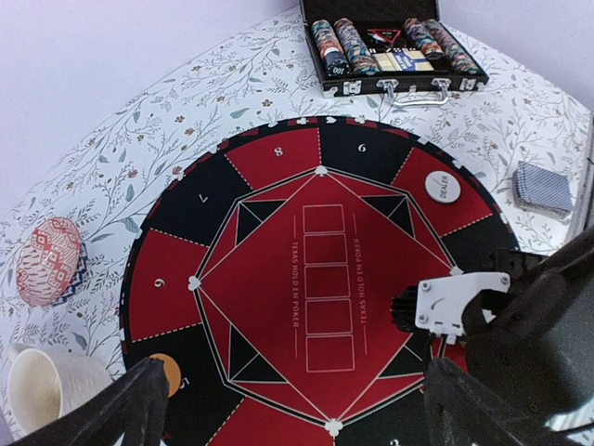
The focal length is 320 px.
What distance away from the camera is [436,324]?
0.659 feet

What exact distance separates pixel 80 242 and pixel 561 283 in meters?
0.418

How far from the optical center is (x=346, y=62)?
0.449 meters

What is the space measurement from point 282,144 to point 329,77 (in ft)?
0.486

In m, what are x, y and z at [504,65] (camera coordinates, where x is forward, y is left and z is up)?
(0.507, -0.440, 0.322)

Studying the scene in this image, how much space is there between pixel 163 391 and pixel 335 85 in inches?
17.61

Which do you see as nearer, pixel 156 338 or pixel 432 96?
pixel 156 338

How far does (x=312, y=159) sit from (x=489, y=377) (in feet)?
1.083

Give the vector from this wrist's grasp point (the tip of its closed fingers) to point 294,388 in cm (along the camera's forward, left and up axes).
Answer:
(17.7, 0.0, -10.9)

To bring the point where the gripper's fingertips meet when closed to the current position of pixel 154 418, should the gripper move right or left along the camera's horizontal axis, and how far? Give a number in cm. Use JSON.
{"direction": "left", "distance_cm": 4.5}

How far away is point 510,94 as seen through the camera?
460 millimetres

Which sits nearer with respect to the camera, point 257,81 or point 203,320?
point 203,320

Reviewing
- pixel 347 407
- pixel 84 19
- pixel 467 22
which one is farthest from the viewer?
pixel 467 22

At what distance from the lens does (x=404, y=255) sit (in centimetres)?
32.8

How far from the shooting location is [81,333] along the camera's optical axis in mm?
306

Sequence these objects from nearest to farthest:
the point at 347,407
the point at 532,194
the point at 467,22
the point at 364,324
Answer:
the point at 347,407 → the point at 364,324 → the point at 532,194 → the point at 467,22

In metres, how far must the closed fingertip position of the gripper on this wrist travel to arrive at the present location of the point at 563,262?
0.161

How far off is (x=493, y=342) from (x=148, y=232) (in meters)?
0.371

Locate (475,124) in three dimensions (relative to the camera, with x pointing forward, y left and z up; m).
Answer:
(0.422, -0.283, 0.148)

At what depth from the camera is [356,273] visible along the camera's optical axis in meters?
0.323

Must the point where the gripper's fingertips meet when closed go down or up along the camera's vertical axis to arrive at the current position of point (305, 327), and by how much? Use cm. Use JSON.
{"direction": "down", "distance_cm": 5.5}

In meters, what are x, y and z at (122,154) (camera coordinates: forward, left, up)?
(0.440, 0.270, 0.101)

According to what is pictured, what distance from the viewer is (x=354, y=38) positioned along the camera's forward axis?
0.473m

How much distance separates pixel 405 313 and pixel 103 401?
0.207 m

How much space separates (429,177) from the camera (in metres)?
0.372

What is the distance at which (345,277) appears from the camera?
1.057 feet

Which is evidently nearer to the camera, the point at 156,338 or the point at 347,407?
the point at 347,407
